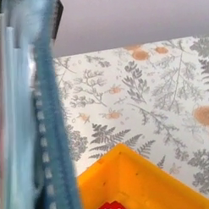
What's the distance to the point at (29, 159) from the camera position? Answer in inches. 2.7 inches
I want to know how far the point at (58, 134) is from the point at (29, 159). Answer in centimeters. 0.8 centimeters
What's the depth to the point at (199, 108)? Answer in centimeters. 56.9 centimeters
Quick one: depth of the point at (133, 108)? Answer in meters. 0.571 meters
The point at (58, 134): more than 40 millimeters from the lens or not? yes
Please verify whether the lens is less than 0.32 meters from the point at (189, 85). no
